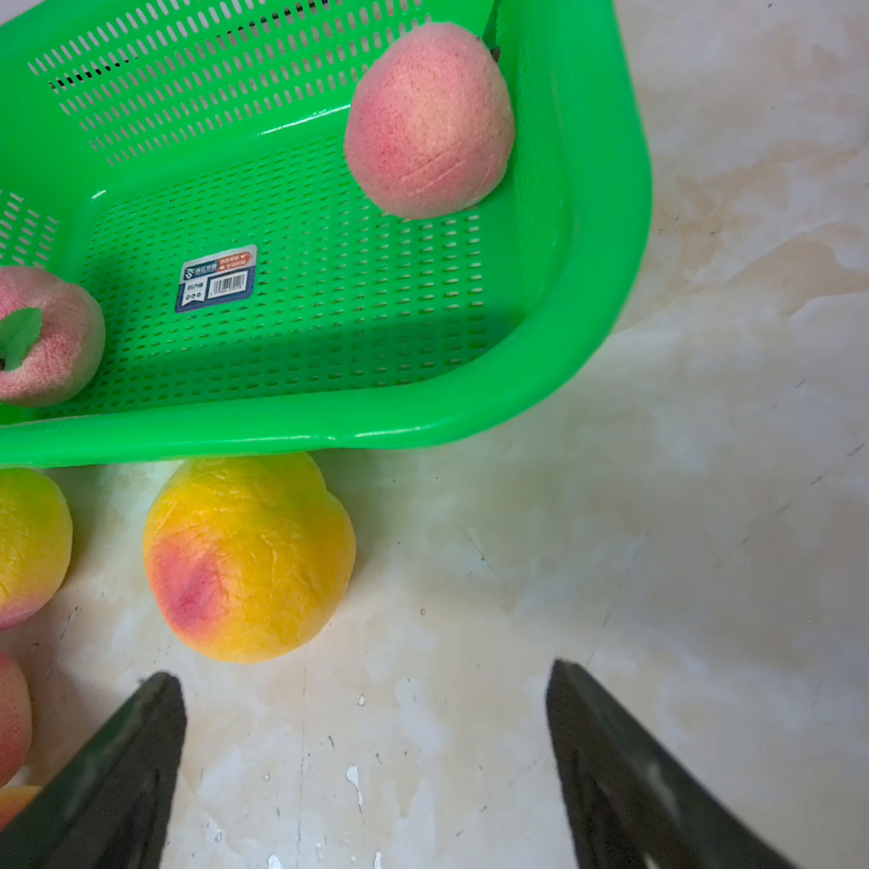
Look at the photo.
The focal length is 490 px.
Of the small label and the green basket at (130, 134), the manipulator's fingertips sit nearer to the small label.
